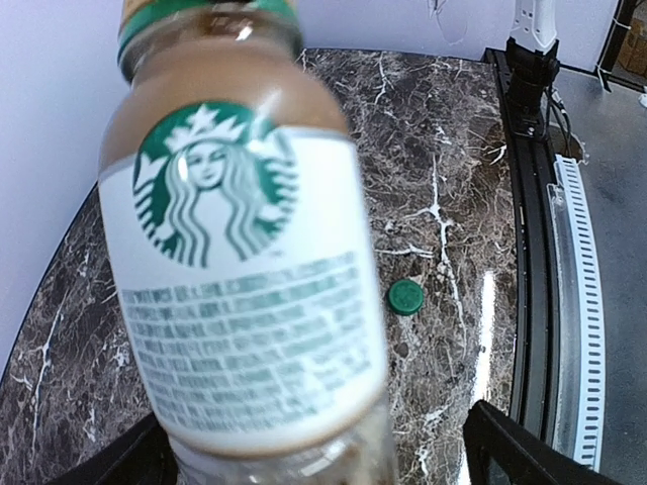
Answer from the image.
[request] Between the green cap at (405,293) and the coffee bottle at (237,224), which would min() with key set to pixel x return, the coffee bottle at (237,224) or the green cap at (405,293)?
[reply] the coffee bottle
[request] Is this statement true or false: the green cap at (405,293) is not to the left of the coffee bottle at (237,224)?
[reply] true
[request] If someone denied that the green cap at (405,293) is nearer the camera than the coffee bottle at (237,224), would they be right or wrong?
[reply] right
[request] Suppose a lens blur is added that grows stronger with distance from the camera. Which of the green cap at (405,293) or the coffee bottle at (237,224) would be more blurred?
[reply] the green cap
